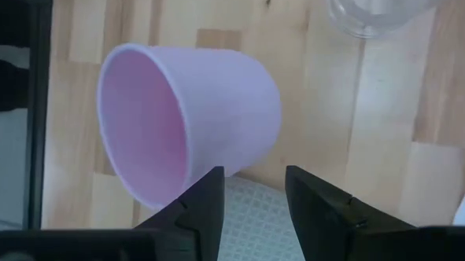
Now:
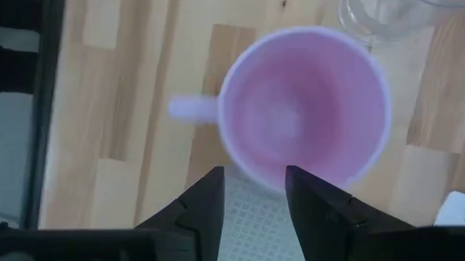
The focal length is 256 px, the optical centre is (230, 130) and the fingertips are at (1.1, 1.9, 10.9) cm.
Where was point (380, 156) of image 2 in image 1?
[382, 155]
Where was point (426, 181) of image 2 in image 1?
[438, 180]
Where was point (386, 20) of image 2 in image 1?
[380, 9]
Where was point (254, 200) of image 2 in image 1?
[253, 202]
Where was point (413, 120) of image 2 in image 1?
[418, 116]
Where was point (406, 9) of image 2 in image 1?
out of view
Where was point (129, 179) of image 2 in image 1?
[124, 194]
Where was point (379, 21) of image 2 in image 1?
[372, 11]
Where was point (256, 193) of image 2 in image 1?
[254, 195]
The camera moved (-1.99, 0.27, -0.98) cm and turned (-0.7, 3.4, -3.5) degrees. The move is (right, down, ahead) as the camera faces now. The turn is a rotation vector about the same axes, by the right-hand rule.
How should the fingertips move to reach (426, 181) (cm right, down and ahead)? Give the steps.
Same point in image 1: (438, 180)
Lens distortion: small
Without the rotation = (438, 180) rotated by (0.7, -3.4, 3.5) degrees = (410, 186)
Shift in x = 410 - 426 = -16 px
Pixels from centre = 410 - 230 = 180 px
Depth = (focal length * move right - pixels from centre * move ahead) / shift = (256 * (-1.99) - 180 * (-0.98)) / (-16) = (-509.44 - (-176.4)) / (-16) = -333.04 / (-16) = 20.8 cm
Right of the camera: about 16.2 cm
Down from the camera: about 4.2 cm
From the fingertips = (right, down, depth) - fingertips = (16.2, 4.2, 20.8) - (1.1, 1.9, 10.9) = (15.1, 2.3, 9.9) cm
Between the fingers? no
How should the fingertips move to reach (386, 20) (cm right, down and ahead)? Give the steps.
Same point in image 1: (380, 9)
Lens distortion: small
Without the rotation = (380, 9) rotated by (0.7, -3.4, 3.5) degrees = (368, 18)
Shift in x = 368 - 386 = -18 px
Pixels from centre = 368 - 230 = 138 px
Depth = (focal length * move right - pixels from centre * move ahead) / shift = (256 * (-1.99) - 138 * (-0.98)) / (-18) = (-509.44 - (-135.24)) / (-18) = -374.2 / (-18) = 20.8 cm
Right of the camera: about 12.9 cm
Down from the camera: about -9.1 cm
From the fingertips = (right, down, depth) - fingertips = (12.9, -9.1, 20.8) - (1.1, 1.9, 10.9) = (11.8, -11.0, 9.9) cm
Between the fingers? no
